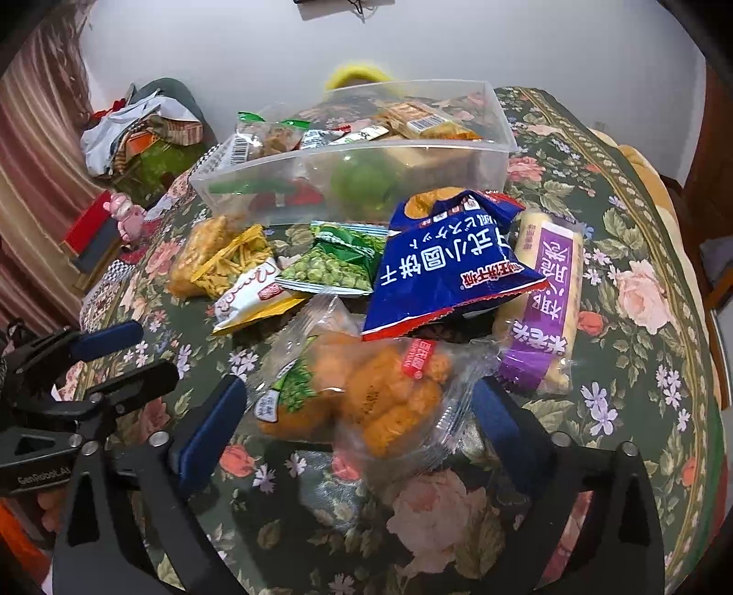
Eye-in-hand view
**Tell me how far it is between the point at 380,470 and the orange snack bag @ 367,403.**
approximately 0.038 metres

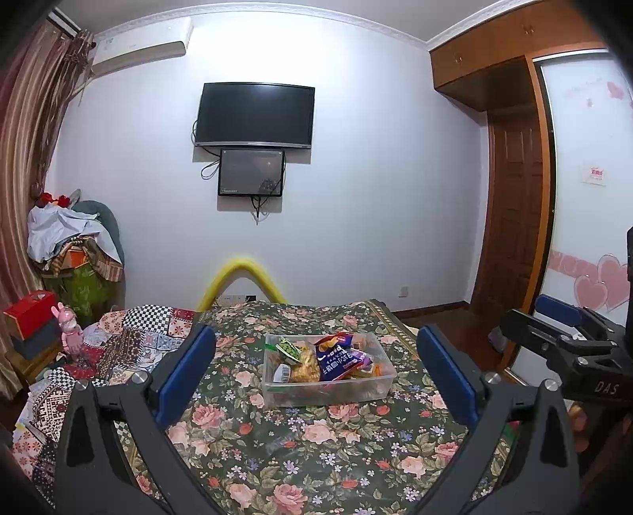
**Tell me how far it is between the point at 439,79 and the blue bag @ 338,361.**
approximately 2.214 metres

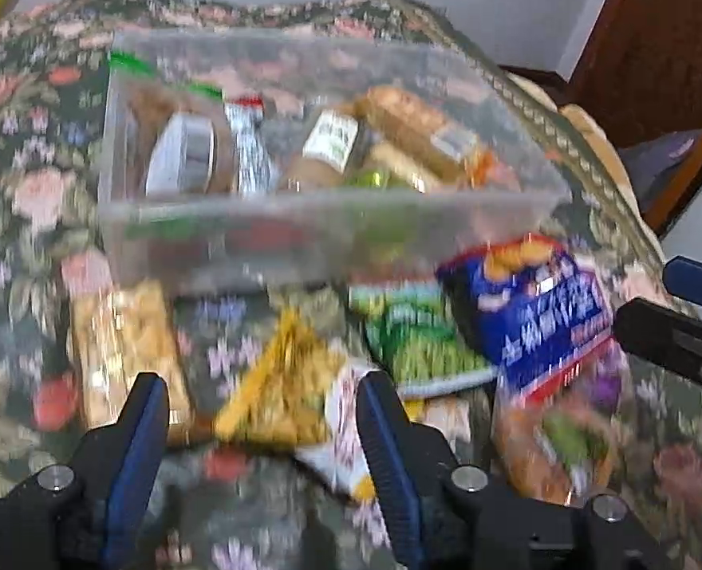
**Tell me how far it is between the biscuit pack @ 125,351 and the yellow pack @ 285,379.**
approximately 0.068 metres

